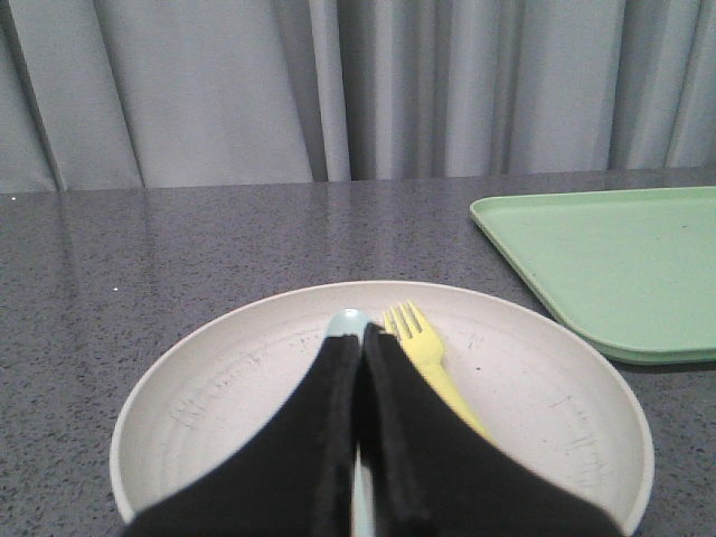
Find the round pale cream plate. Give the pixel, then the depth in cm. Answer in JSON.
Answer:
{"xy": [559, 404], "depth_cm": 24.2}

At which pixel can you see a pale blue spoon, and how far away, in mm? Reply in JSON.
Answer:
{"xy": [348, 324], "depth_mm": 303}

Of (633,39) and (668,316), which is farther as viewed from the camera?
(633,39)

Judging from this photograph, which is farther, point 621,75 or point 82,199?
point 621,75

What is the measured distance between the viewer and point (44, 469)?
224mm

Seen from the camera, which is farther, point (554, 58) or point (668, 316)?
point (554, 58)

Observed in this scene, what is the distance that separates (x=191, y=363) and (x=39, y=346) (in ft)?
0.379

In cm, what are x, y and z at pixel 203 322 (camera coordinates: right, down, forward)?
(-9.5, 4.8, 33.4)

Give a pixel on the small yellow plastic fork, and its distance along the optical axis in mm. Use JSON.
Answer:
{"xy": [424, 348], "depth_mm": 277}

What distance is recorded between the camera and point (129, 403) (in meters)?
0.218

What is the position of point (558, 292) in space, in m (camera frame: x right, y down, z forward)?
(0.128, 0.031, 0.352)

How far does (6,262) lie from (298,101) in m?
0.331

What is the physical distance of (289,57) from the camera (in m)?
0.603

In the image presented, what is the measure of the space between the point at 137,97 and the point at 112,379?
408 millimetres

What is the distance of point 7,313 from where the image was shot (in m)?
0.352

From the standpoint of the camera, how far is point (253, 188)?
62.2 cm

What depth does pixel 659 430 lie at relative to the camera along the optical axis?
0.236 m

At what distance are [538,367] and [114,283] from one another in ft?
0.950

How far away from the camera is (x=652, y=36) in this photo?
62.0 centimetres

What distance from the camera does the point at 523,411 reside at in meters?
0.245
